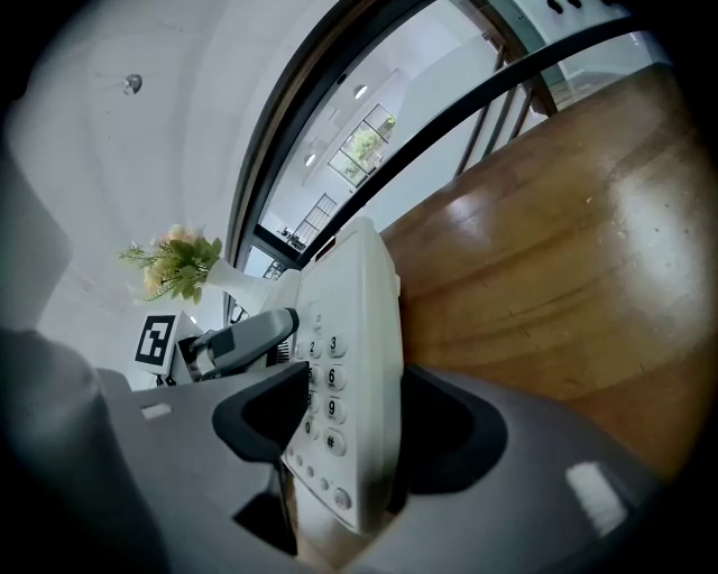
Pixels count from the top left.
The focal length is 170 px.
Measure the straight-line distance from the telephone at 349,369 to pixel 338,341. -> Roughly 0.7 inches.
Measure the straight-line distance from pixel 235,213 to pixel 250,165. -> Roughly 7.7 inches.
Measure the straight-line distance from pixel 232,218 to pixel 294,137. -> Roughly 13.7 inches.
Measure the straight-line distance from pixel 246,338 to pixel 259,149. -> Roughly 15.7 inches.
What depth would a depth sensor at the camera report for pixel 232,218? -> Roughly 18.1 inches.
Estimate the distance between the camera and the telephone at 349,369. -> Roughly 3.3 inches.
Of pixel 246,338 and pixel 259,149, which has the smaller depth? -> Pixel 246,338.
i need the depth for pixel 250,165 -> Roughly 12.3 inches.
